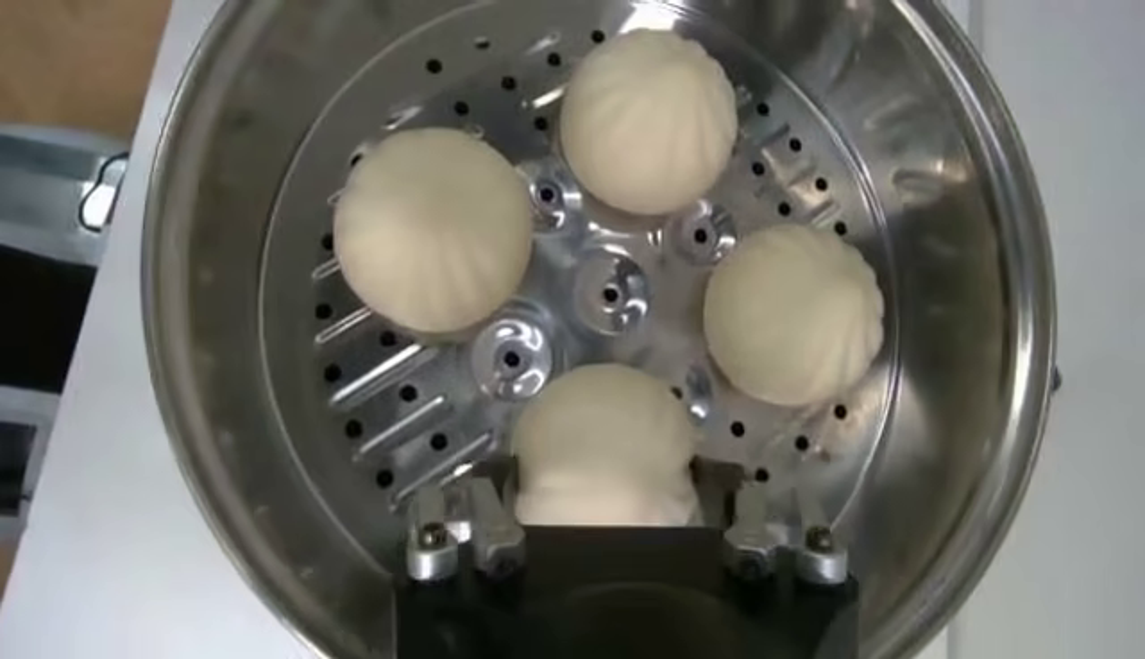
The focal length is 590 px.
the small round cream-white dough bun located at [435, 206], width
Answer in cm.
6.7 cm
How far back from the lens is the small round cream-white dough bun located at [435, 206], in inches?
7.7 in
